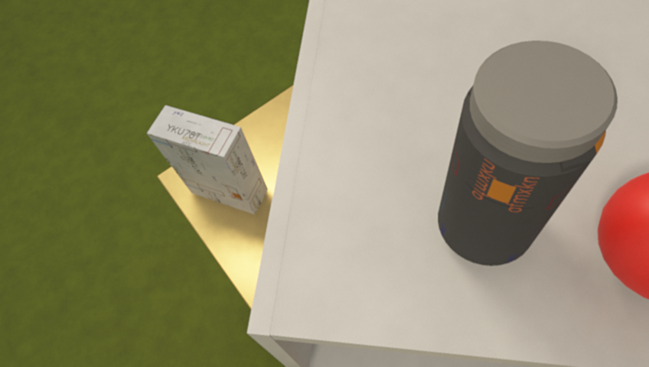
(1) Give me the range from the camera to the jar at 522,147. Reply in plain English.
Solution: The depth is 19.4 centimetres.
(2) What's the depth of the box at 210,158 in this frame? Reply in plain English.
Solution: 80.3 centimetres or so.
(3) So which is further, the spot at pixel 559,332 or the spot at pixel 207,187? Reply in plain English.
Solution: It would be the spot at pixel 207,187.
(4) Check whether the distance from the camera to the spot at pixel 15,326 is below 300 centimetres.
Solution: yes
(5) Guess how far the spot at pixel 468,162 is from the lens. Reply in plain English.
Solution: 22.7 centimetres from the camera.
